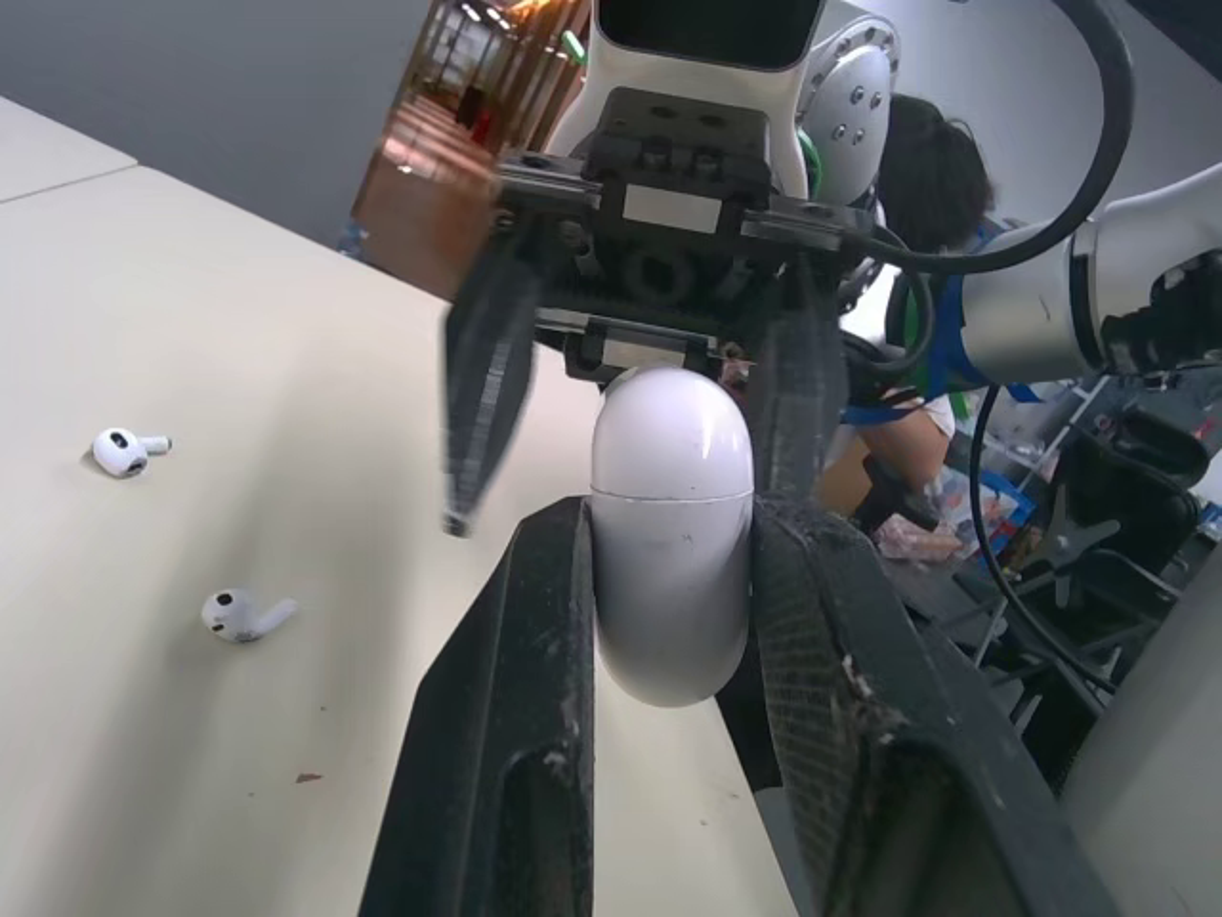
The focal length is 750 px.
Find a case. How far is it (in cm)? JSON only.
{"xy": [665, 535], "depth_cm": 8.7}
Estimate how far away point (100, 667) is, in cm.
20.1
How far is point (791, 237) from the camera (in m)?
0.155
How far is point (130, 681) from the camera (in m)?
0.202
